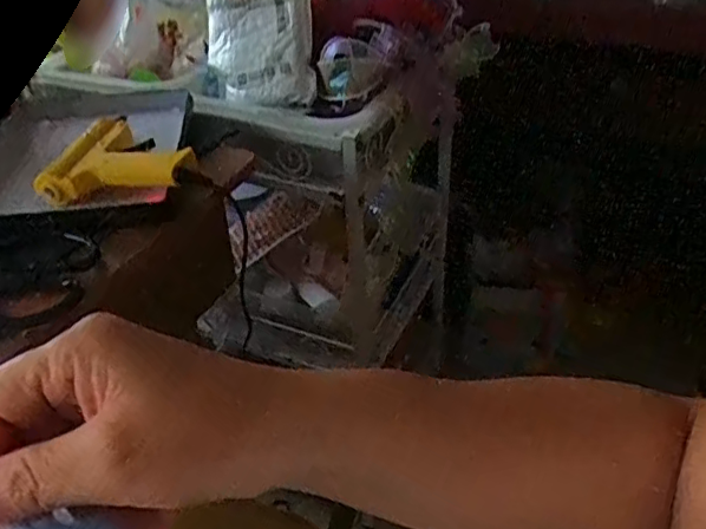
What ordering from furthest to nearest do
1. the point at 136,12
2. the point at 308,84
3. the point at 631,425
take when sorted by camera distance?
the point at 136,12
the point at 308,84
the point at 631,425

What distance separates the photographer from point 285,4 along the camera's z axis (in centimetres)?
70.8

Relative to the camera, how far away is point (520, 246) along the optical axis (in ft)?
4.285

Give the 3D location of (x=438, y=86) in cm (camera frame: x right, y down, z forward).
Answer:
(11.2, -23.2, 85.7)

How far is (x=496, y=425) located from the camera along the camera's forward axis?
0.266 meters

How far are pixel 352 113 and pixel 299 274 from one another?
1.025 ft

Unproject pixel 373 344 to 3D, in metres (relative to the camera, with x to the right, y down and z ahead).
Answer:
(0.028, 0.108, 0.888)

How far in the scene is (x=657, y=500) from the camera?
27.8 centimetres

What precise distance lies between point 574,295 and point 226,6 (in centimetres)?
76.7

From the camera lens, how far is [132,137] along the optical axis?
2.047 ft

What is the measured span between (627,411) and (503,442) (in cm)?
6.8

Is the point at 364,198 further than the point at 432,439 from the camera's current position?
Yes

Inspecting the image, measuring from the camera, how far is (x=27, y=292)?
463mm

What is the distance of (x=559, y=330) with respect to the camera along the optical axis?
1.236 m

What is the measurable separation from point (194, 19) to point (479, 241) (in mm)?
709

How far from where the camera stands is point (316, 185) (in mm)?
723

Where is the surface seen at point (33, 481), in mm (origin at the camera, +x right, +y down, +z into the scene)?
(-98, 67, 202)

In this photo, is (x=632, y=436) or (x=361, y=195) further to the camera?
(x=361, y=195)

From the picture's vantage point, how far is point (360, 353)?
892 millimetres

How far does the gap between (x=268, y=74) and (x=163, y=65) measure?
237 millimetres

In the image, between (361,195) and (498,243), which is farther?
(498,243)

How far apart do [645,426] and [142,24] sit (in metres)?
0.810

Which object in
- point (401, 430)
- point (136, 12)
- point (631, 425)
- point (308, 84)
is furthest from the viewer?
point (136, 12)
